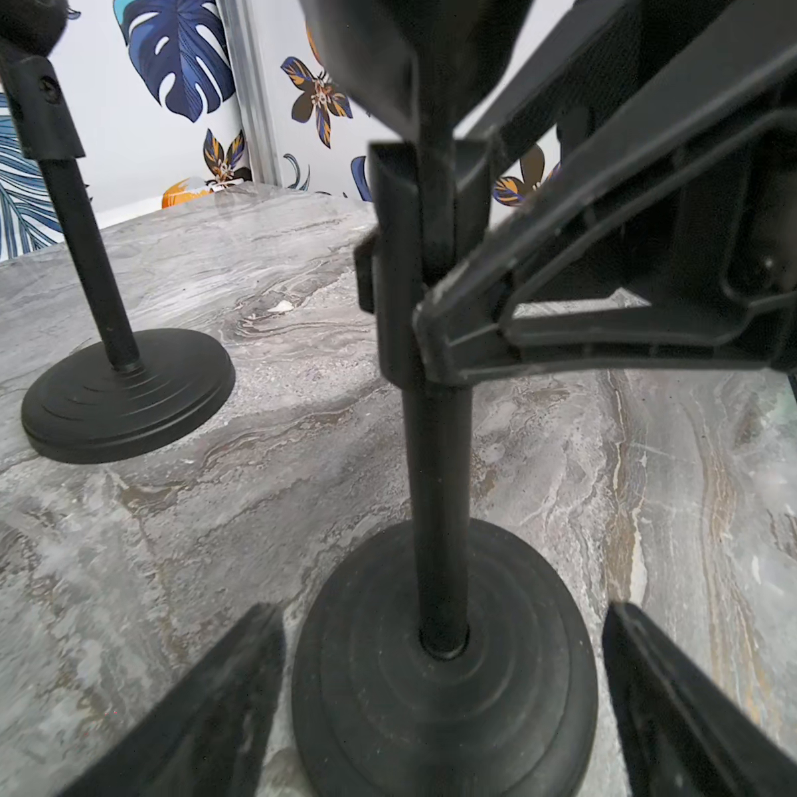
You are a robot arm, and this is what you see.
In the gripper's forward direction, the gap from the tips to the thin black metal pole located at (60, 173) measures 17.9 centimetres.
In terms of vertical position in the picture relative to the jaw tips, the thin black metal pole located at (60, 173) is further up.
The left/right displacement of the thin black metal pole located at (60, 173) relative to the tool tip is 19.3 centimetres to the left.
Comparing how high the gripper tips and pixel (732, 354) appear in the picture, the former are lower.
